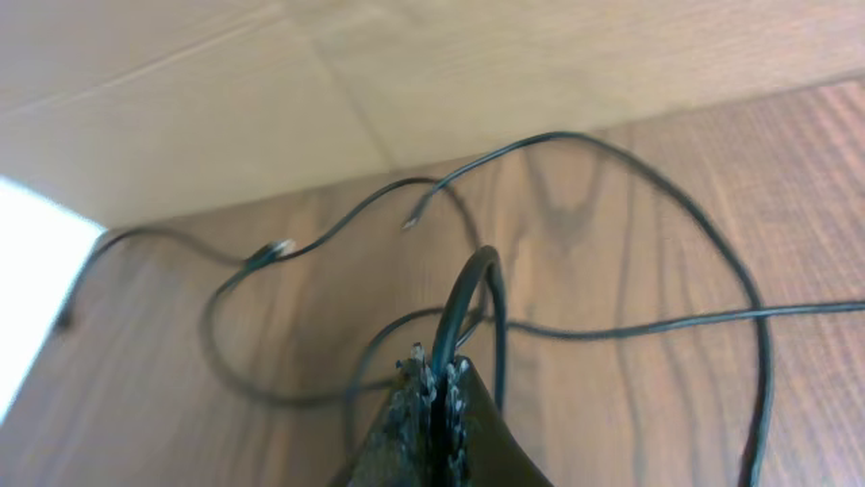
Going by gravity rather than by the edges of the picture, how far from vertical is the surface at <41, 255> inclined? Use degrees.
2 deg
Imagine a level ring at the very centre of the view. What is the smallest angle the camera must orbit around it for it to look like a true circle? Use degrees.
37 deg
